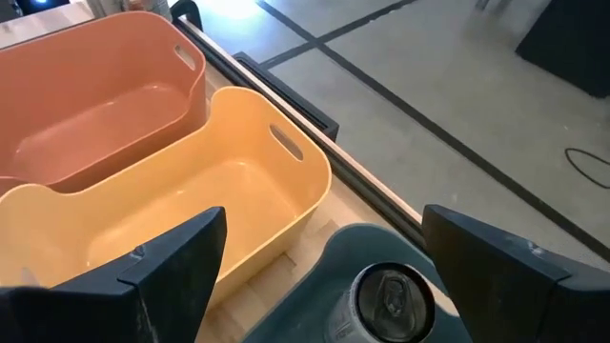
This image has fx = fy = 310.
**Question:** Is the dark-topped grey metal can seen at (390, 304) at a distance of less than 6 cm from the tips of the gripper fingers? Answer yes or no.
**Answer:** no

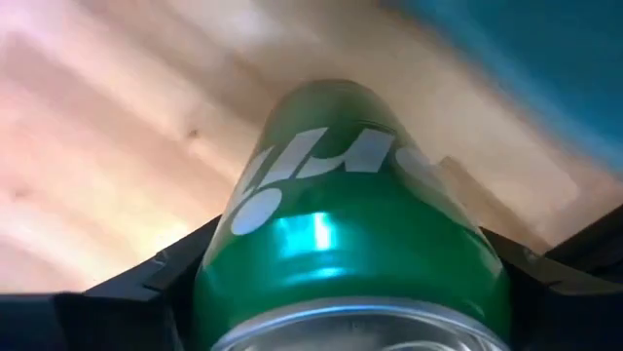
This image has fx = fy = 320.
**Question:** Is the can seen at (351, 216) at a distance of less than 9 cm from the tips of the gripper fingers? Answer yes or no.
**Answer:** yes

